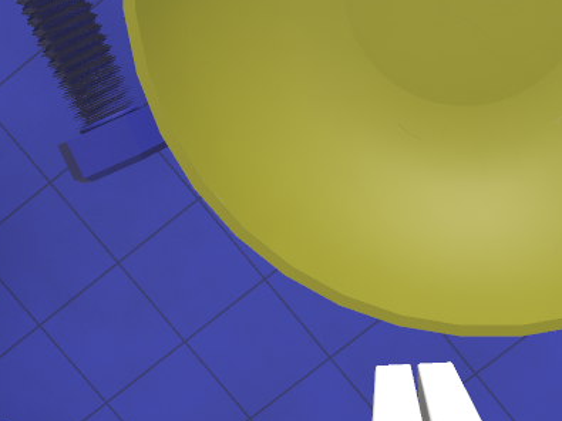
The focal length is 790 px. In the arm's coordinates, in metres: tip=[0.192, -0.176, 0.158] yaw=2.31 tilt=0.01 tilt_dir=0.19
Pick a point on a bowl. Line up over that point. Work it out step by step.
Bowl: at (491, 2)
Going straight down, the gripper lands at: (386, 250)
Offset right in the image ≈ 0.037 m
Offset up in the image ≈ 0.069 m
Image right, in the arm's axes = (cos(yaw), sin(yaw)) = (cos(2.31), sin(2.31)) = (-0.674, 0.739)
Image up, in the arm's axes = (-sin(yaw), cos(yaw)) = (-0.739, -0.674)
Move = offset right × image right + offset up × image up = 0.037 × (-0.674, 0.739) + 0.069 × (-0.739, -0.674) = (-0.076, -0.019) m
Goal = tip + move = (0.192, -0.176) + (-0.076, -0.019) = (0.116, -0.195) m
Length of the move = √((-0.076)² + (-0.019)²) = 0.078 m
Lined up to begin with (within 0.02 m)? 0.078 ≥ 0.02, so no
